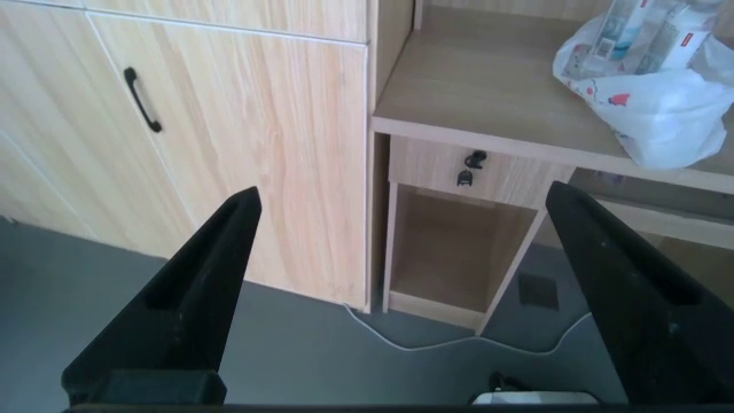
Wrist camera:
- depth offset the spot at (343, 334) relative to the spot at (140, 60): 0.41 meters.
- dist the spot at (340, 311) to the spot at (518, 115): 0.68 meters.
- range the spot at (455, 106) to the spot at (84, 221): 0.97 meters.
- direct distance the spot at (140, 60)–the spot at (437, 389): 0.89 meters.
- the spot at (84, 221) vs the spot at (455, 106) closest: The spot at (455, 106).
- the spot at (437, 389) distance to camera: 0.90 meters.
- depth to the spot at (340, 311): 1.01 meters.
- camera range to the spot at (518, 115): 0.55 meters.
